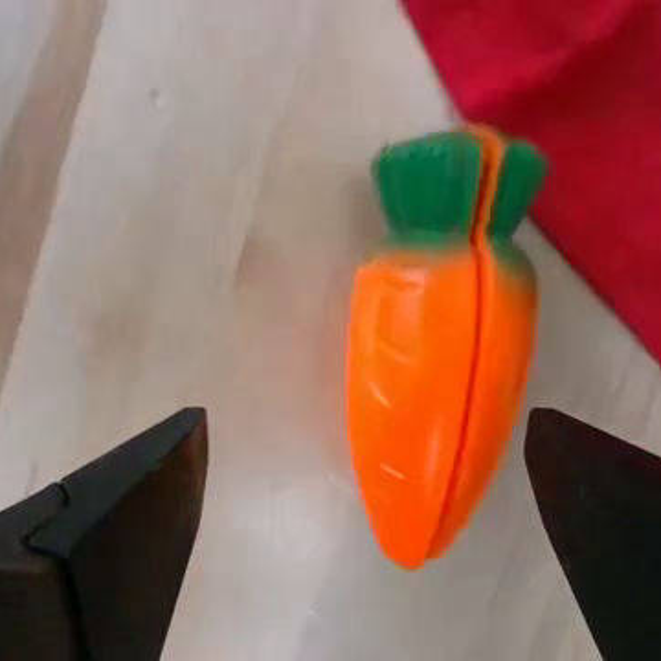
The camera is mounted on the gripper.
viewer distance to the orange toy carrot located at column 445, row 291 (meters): 0.11
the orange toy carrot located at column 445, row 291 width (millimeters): 35
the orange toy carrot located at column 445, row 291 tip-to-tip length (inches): 4
